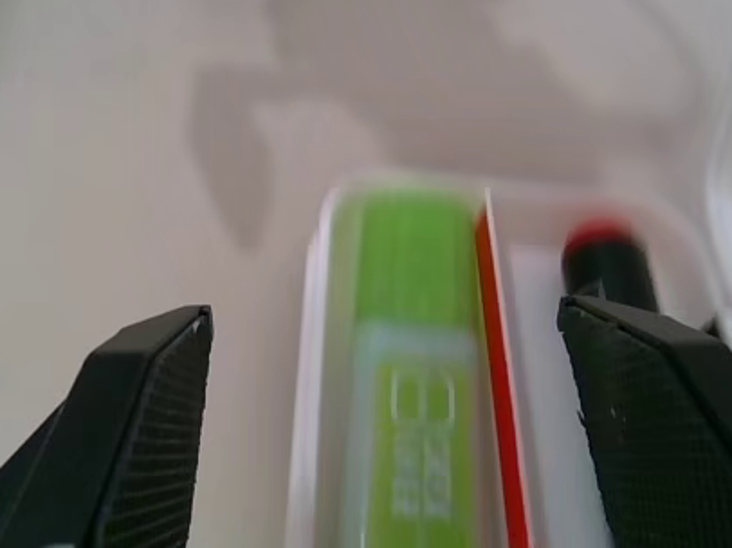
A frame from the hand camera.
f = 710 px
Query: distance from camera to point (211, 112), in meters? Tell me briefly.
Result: Point (211, 112) sits 0.199 meters from the camera.
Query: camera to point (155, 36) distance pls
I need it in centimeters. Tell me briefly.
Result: The distance between the lens and point (155, 36) is 21.4 centimeters.
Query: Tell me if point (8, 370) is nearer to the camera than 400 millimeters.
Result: yes
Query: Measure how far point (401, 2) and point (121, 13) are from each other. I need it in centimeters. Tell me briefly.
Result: The actual distance between point (401, 2) and point (121, 13) is close to 9.1 centimeters.
